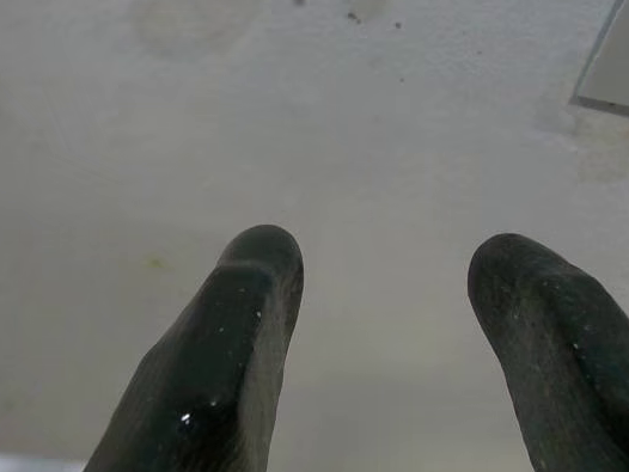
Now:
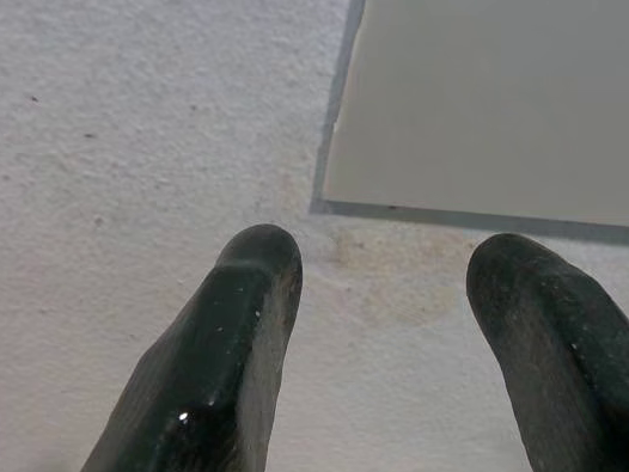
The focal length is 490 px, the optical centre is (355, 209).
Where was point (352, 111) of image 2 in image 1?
[604, 50]
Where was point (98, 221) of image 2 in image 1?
[467, 98]
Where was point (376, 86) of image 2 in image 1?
[619, 38]
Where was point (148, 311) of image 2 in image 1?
[470, 153]
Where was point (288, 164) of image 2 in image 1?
[566, 75]
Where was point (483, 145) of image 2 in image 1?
out of view
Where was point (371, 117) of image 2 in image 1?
[613, 53]
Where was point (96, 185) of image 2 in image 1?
[474, 79]
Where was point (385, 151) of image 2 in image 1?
[615, 72]
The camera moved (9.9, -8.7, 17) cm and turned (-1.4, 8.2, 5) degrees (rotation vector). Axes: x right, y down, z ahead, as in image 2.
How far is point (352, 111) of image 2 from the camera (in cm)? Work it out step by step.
Same point in image 1: (604, 50)
Lens distortion: small
Corrected for the turn = (604, 50) rotated by (1.4, -8.2, -5) degrees = (509, 29)
Disparity in x = 509 - 352 = 157 px
Pixels from centre = 509 - 355 = 154 px
Depth = (focal length · move right - pixels from centre · move ahead) / disparity = (490 · 9.9 - 154 · 17) / 157 = (4851 - 2618) / 157 = 2233 / 157 = 14.2 cm
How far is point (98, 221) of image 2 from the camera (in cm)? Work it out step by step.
Same point in image 1: (467, 98)
Lens distortion: small
Corrected for the turn = (467, 98) rotated by (1.4, -8.2, -5) degrees = (385, 82)
Disparity in x = 385 - 98 = 287 px
Pixels from centre = 385 - 355 = 30 px
Depth = (focal length · move right - pixels from centre · move ahead) / disparity = (490 · 9.9 - 30 · 17) / 287 = (4851 - 510) / 287 = 4341 / 287 = 15.1 cm
